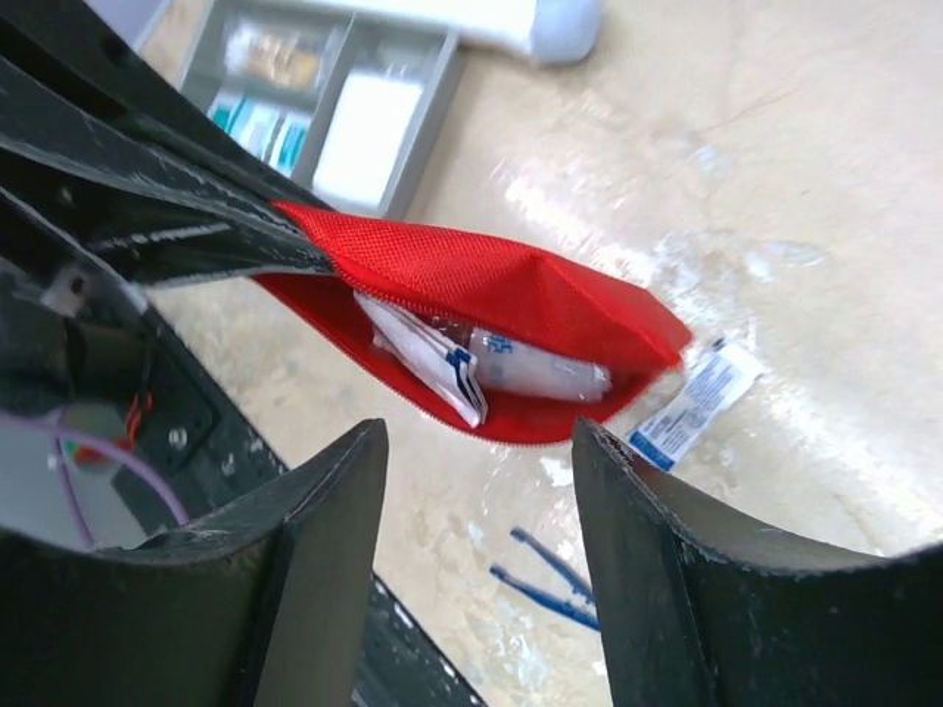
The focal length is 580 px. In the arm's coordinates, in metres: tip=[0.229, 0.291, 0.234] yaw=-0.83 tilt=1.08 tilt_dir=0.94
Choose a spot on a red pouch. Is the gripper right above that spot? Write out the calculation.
Red pouch: pixel (509, 287)
Where the gripper would land: (537, 439)
Error right in the picture ≈ 0.006 m (as if seen from straight overhead; perspective puts the point's pixel left of the landing spot)
Error up in the picture ≈ 0.039 m
Picture right, in the arm's axes = (cos(yaw), sin(yaw)) = (cos(-0.83), sin(-0.83)) = (0.675, -0.738)
Picture up, in the arm's axes = (-sin(yaw), cos(yaw)) = (0.738, 0.675)
Move = error right * picture right + error up * picture up = 0.006 * (0.675, -0.738) + 0.039 * (0.738, 0.675) = (0.033, 0.022) m
New position = tip + move = (0.229, 0.291) + (0.033, 0.022) = (0.262, 0.313) m
Distance to move = sqrt(0.033^2 + 0.022^2) = 0.040 m
Lined up (within 0.02 m)? 0.040 >= 0.02, so no
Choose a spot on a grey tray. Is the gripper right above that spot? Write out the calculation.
Grey tray: pixel (355, 40)
Where the gripper would land: (537, 439)
Error right in the picture ≈ -0.165 m
Error up in the picture ≈ 0.294 m
Picture right, in the arm's axes = (cos(yaw), sin(yaw)) = (cos(-0.83), sin(-0.83)) = (0.675, -0.738)
Picture up, in the arm's axes = (-sin(yaw), cos(yaw)) = (0.738, 0.675)
Move = error right * picture right + error up * picture up = -0.165 * (0.675, -0.738) + 0.294 * (0.738, 0.675) = (0.106, 0.320) m
New position = tip + move = (0.229, 0.291) + (0.106, 0.320) = (0.335, 0.611) m
Distance to move = sqrt(0.106^2 + 0.320^2) = 0.337 m
Lined up (within 0.02 m)? 0.337 >= 0.02, so no
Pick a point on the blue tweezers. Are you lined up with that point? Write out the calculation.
Blue tweezers: pixel (565, 570)
Where the gripper would land: (537, 439)
Error right in the picture ≈ -0.028 m (as if seen from straight overhead; perspective puts the point's pixel right of the landing spot)
Error up in the picture ≈ -0.075 m
Picture right, in the arm's axes = (cos(yaw), sin(yaw)) = (cos(-0.83), sin(-0.83)) = (0.675, -0.738)
Picture up, in the arm's axes = (-sin(yaw), cos(yaw)) = (0.738, 0.675)
Move = error right * picture right + error up * picture up = -0.028 * (0.675, -0.738) + (-0.075) * (0.738, 0.675) = (-0.074, -0.030) m
New position = tip + move = (0.229, 0.291) + (-0.074, -0.030) = (0.155, 0.261) m
Distance to move = sqrt((-0.074)^2 + (-0.030)^2) = 0.080 m
Lined up (within 0.02 m)? 0.080 >= 0.02, so no
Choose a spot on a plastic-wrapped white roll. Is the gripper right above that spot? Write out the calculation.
Plastic-wrapped white roll: pixel (541, 30)
Where the gripper would land: (537, 439)
Error right in the picture ≈ -0.023 m
Error up in the picture ≈ 0.251 m
Picture right, in the arm's axes = (cos(yaw), sin(yaw)) = (cos(-0.83), sin(-0.83)) = (0.675, -0.738)
Picture up, in the arm's axes = (-sin(yaw), cos(yaw)) = (0.738, 0.675)
Move = error right * picture right + error up * picture up = -0.023 * (0.675, -0.738) + 0.251 * (0.738, 0.675) = (0.170, 0.186) m
New position = tip + move = (0.229, 0.291) + (0.170, 0.186) = (0.399, 0.477) m
Distance to move = sqrt(0.170^2 + 0.186^2) = 0.252 m
Lined up (within 0.02 m)? 0.252 >= 0.02, so no
